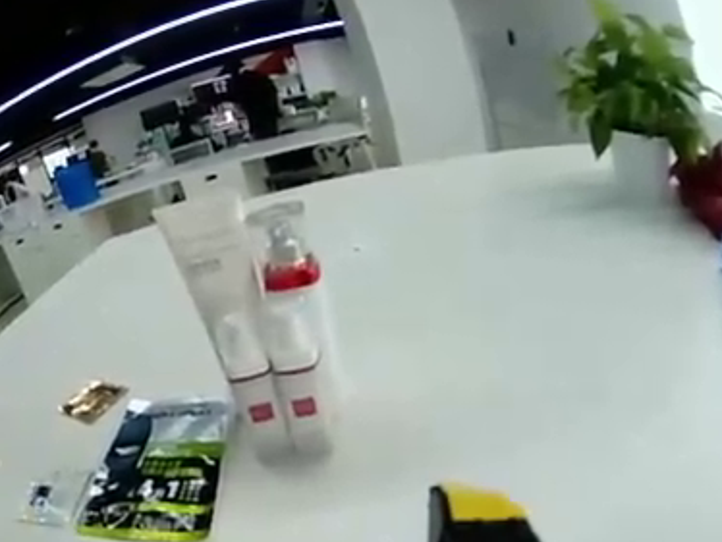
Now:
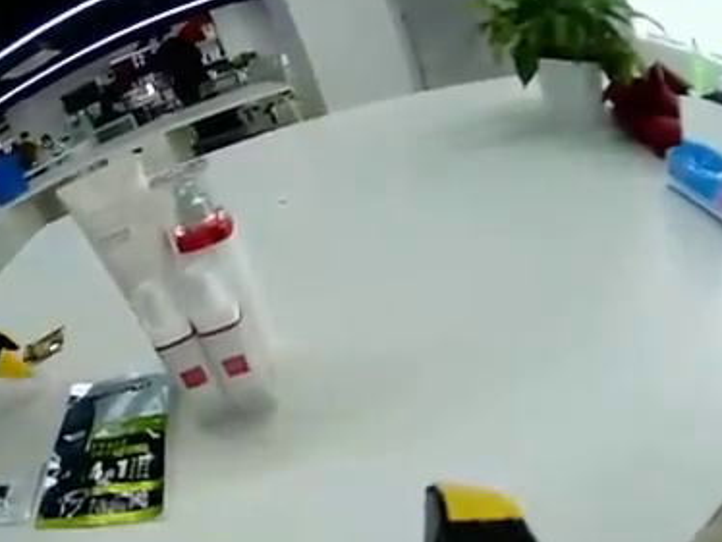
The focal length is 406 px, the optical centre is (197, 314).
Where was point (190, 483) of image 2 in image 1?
[240, 511]
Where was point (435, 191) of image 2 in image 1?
[504, 257]
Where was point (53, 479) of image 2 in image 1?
[98, 488]
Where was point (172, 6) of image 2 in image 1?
[258, 36]
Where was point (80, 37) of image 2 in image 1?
[164, 55]
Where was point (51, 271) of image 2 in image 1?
[117, 283]
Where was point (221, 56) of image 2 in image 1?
[300, 92]
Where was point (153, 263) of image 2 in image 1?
[240, 297]
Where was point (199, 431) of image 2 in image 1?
[257, 463]
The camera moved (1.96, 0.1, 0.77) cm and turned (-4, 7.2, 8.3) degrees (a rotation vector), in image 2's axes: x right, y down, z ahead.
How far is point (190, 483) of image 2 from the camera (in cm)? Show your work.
Same point in image 1: (240, 511)
Lens distortion: too large to triangulate
Depth by eye ≈ 25.3 cm
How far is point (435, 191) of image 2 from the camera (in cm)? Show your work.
Same point in image 1: (504, 257)
Lens distortion: too large to triangulate
Depth by eye ≈ 43.2 cm
